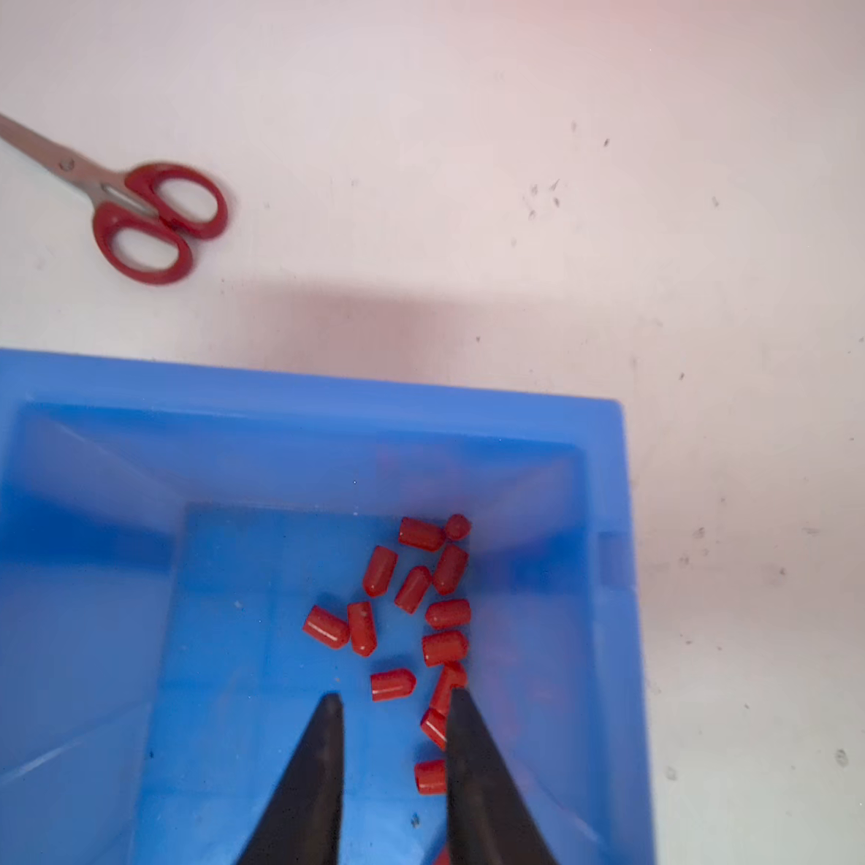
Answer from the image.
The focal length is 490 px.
Prompt: The screw protection sleeves at 446,649 — left of the gripper or not?
(A) Yes
(B) No
Response: B

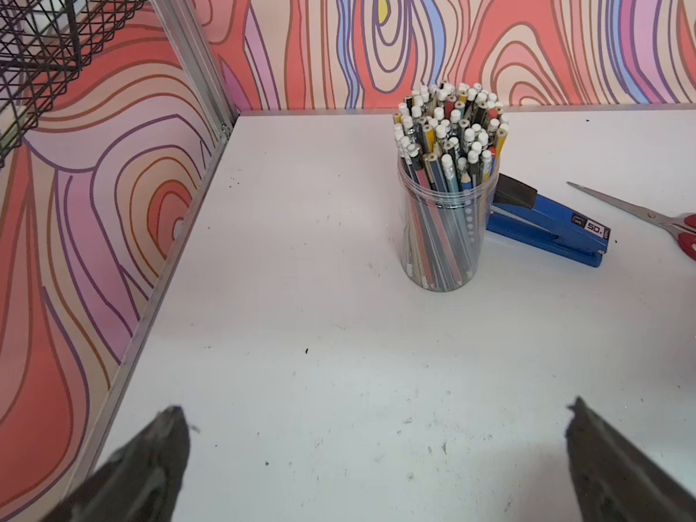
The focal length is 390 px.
Prompt: The pencil cup at 445,228 — left of the gripper or not?
(A) No
(B) Yes
Response: A

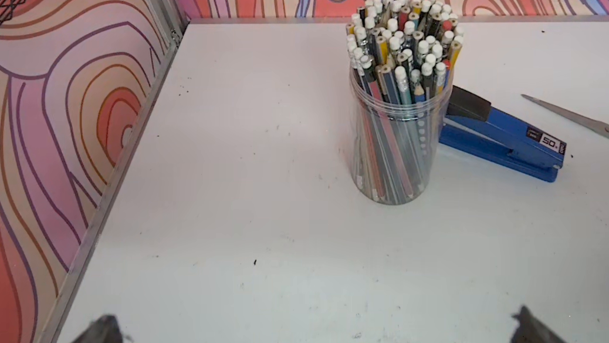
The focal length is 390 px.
Prompt: The blue stapler at 507,140 — left of the gripper or not?
(A) Yes
(B) No
Response: B

